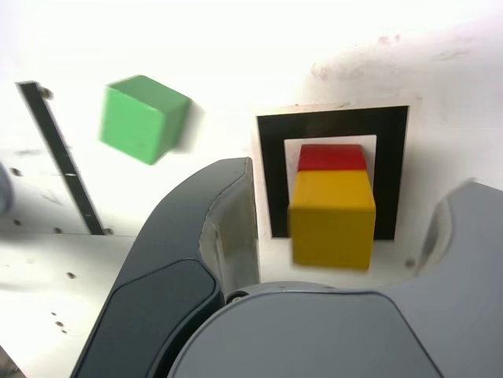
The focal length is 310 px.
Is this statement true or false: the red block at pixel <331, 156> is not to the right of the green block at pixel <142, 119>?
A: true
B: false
B: false
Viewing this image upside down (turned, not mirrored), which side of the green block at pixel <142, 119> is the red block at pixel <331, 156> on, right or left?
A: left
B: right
A: left
